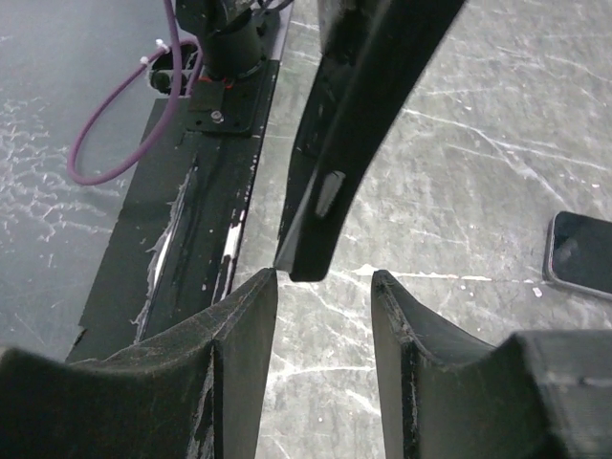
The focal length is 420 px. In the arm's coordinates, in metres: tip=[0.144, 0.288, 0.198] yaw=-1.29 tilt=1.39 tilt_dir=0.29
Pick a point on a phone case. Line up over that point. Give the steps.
Phone case: at (551, 277)
Spot straight below the gripper: (324, 279)
Gap right in the picture: about 0.173 m
Gap up in the picture: about 0.075 m
Picture right, in the arm's axes = (cos(yaw), sin(yaw)) = (cos(-1.29), sin(-1.29)) = (0.277, -0.961)
Picture up, in the arm's axes = (-sin(yaw), cos(yaw)) = (0.961, 0.277)
Move = gap right * picture right + gap up * picture up = 0.173 * (0.277, -0.961) + 0.075 * (0.961, 0.277) = (0.120, -0.145) m
New position = tip + move = (0.144, 0.288) + (0.120, -0.145) = (0.264, 0.143) m
Distance to move = sqrt(0.120^2 + (-0.145)^2) = 0.188 m
Lined up before the move (within 0.02 m)? 0.188 >= 0.02, so no
